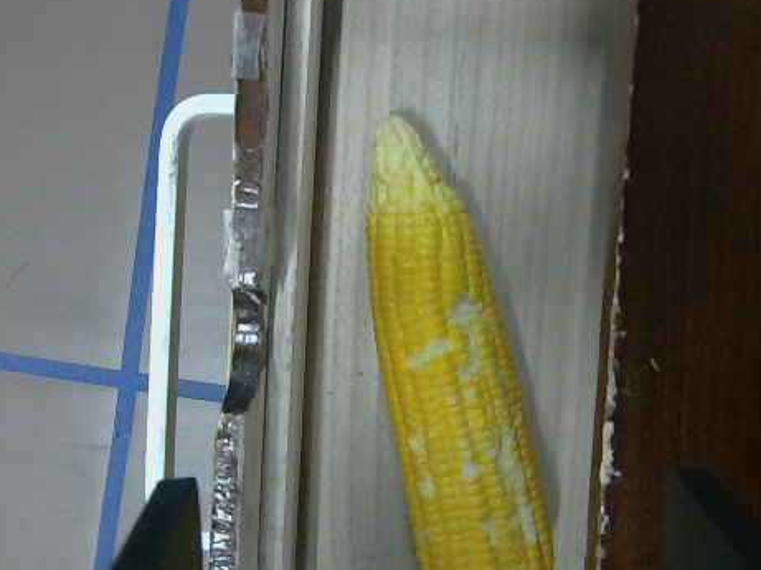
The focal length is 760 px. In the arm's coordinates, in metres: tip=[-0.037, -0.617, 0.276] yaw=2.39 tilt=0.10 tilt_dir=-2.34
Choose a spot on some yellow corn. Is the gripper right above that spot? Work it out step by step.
Yellow corn: pixel (453, 390)
Where the gripper would land: (402, 377)
Gap right in the image: about 0.018 m
Gap up in the image: about -0.005 m
Image right, in the arm's axes = (cos(yaw), sin(yaw)) = (cos(2.39), sin(2.39)) = (-0.731, 0.683)
Image up, in the arm's axes = (-sin(yaw), cos(yaw)) = (-0.683, -0.731)
Move = gap right * image right + gap up * image up = 0.018 * (-0.731, 0.683) + (-0.005) * (-0.683, -0.731) = (-0.010, 0.016) m
Goal = tip + move = (-0.037, -0.617) + (-0.010, 0.016) = (-0.047, -0.601) m
Length of the move = sqrt((-0.010)^2 + 0.016^2) = 0.019 m
Lined up (within 0.02 m)? 0.019 < 0.02, so yes
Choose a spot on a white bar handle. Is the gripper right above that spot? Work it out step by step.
White bar handle: pixel (195, 109)
Where the gripper would land: (402, 377)
Gap right in the image: about -0.080 m
Gap up in the image: about 0.100 m
Image right, in the arm's axes = (cos(yaw), sin(yaw)) = (cos(2.39), sin(2.39)) = (-0.731, 0.683)
Image up, in the arm's axes = (-sin(yaw), cos(yaw)) = (-0.683, -0.731)
Move = gap right * image right + gap up * image up = -0.080 * (-0.731, 0.683) + 0.100 * (-0.683, -0.731) = (-0.010, -0.128) m
Goal = tip + move = (-0.037, -0.617) + (-0.010, -0.128) = (-0.047, -0.745) m
Length of the move = sqrt((-0.010)^2 + (-0.128)^2) = 0.128 m
Lined up (within 0.02 m)? 0.128 >= 0.02, so no
